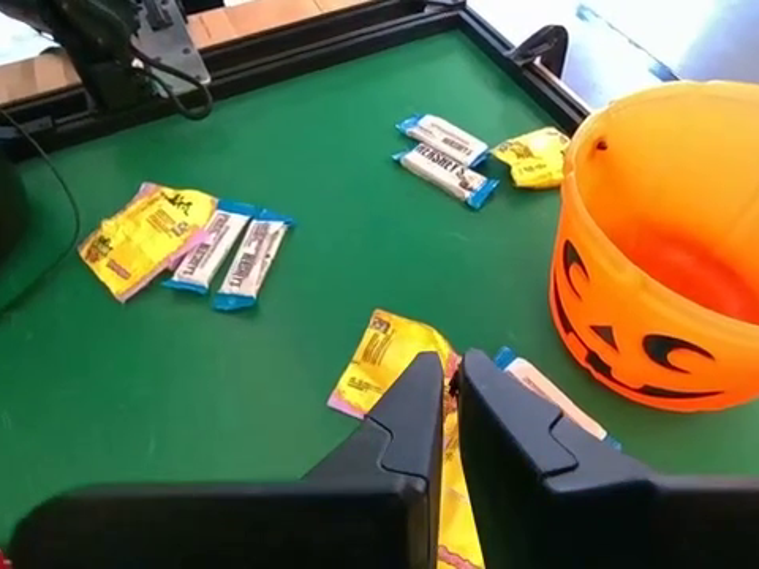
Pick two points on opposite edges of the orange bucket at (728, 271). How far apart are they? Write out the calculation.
True size ≈ 18.5 cm
Edges: (725, 82), (725, 406)
Apparent size = 406 - 82 = 324 px
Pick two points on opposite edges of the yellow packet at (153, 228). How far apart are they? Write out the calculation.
True size ≈ 10.2 cm
Edges: (98, 276), (197, 192)
Apparent size = √((197 - 98)² + (276 - 192)²) = 130 px
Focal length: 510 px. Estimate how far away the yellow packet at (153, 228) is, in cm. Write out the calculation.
Distance from the camera = focal length × true size / apparent size = 510 × 10.2 / 130 = 40.0 cm
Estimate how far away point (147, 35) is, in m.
0.55
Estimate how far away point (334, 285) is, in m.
0.39
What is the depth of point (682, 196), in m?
0.35
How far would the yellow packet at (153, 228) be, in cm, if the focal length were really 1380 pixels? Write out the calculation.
Distance from the camera = focal length × true size / apparent size = 1380 × 10.2 / 130 = 108.3 cm
